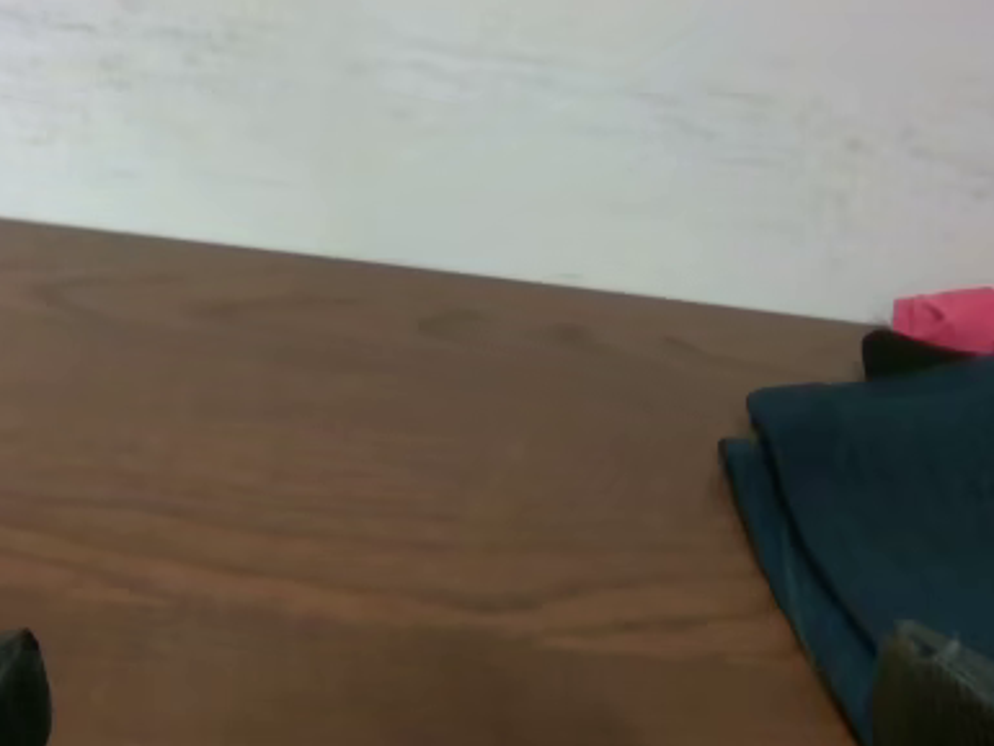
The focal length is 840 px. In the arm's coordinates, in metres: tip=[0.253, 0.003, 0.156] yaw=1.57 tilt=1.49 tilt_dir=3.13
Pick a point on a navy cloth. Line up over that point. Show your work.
Navy cloth: pixel (979, 504)
Where the gripper would land: below the image
Gap right in the image ≈ 0.254 m
Gap up in the image ≈ 0.241 m
Image right, in the arm's axes = (cos(yaw), sin(yaw)) = (cos(1.57), sin(1.57)) = (0.001, 1.000)
Image up, in the arm's axes = (-sin(yaw), cos(yaw)) = (-1.000, 0.001)
Move = gap right · image right + gap up · image up = 0.254 · (0.001, 1.000) + 0.241 · (-1.000, 0.001) = (-0.241, 0.254) m
Goal = tip + move = (0.253, 0.003) + (-0.241, 0.254) = (0.012, 0.257) m
Distance to move = √((-0.241)² + 0.254²) = 0.350 m
Lined up before moving (within 0.02 m)? 0.350 ≥ 0.02, so no
